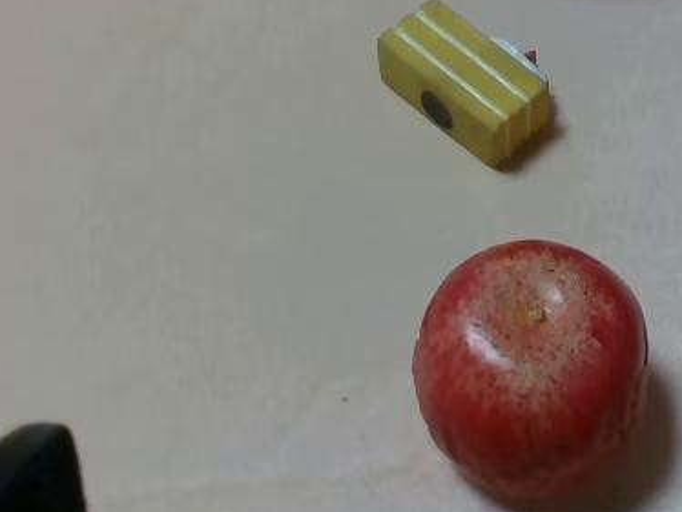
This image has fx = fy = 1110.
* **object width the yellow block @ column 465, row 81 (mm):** 39
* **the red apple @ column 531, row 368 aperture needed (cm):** 7.0
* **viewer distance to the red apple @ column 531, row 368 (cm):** 31.2
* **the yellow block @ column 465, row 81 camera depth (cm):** 42.0
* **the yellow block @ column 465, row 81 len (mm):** 70
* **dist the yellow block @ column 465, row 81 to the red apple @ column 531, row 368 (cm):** 14.4
